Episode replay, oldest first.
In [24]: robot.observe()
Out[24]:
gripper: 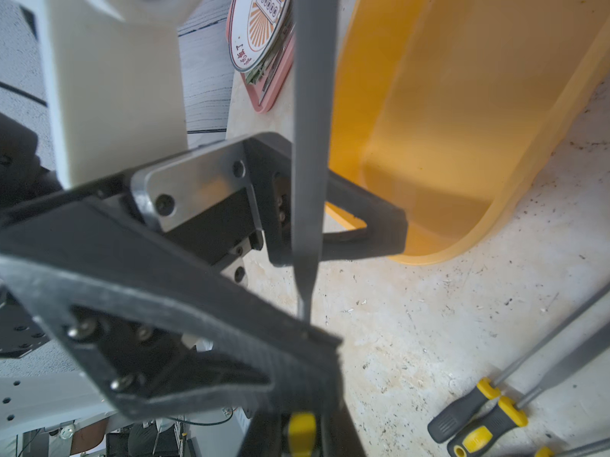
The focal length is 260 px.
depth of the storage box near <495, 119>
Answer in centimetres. around 18.4 centimetres
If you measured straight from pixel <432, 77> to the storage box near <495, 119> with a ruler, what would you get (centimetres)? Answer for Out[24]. around 6.5 centimetres
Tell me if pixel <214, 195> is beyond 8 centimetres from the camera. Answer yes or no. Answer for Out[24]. yes
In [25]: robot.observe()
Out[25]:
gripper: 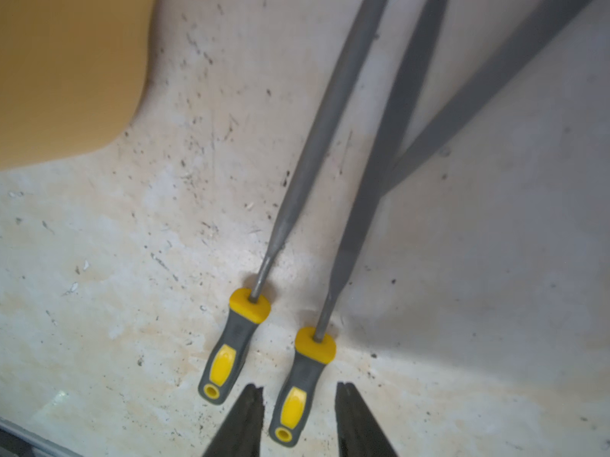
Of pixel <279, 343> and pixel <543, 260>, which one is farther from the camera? pixel <279, 343>
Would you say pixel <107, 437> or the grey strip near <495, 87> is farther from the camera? pixel <107, 437>
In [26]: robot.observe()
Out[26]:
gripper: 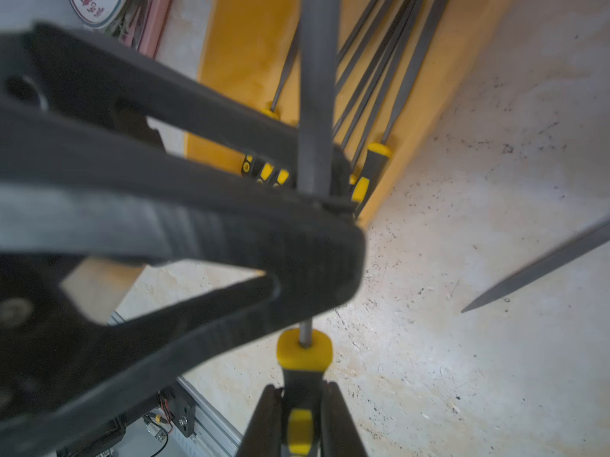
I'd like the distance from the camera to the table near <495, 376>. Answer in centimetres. around 16.9 centimetres
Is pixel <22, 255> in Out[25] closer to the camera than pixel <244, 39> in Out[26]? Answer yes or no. yes
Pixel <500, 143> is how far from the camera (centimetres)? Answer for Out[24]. around 18.0 centimetres
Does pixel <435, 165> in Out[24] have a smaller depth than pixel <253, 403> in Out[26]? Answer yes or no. yes
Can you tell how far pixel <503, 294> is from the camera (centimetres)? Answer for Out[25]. around 8.3 centimetres
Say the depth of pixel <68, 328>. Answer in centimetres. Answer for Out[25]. around 15.7 centimetres
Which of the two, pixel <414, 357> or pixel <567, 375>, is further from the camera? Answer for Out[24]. pixel <414, 357>
